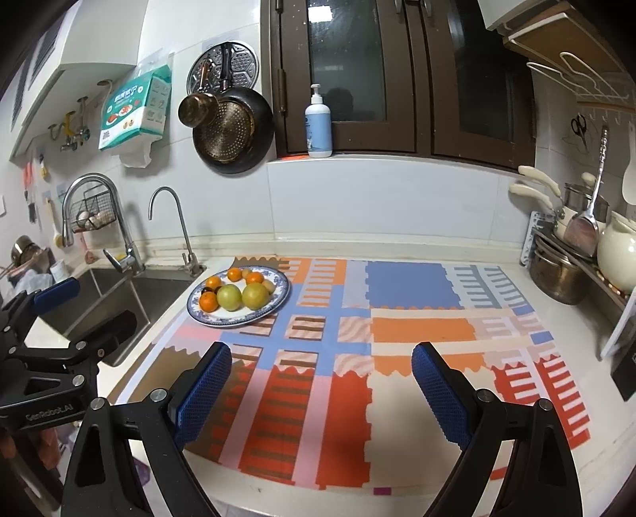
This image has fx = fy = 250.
[request] Hey, how would you shift the yellow-green fruit seen at [254, 293] so it ends up where the plate seen at [222, 318] is? Use the camera's left/right, up/down and forward/back. Give it in mm.
[reply] 62 mm left / 46 mm down / 10 mm back
[request] is a 78 mm opening between the fingers wide enough for the yellow-green fruit seen at [254, 293]? Return a boolean.
[reply] true
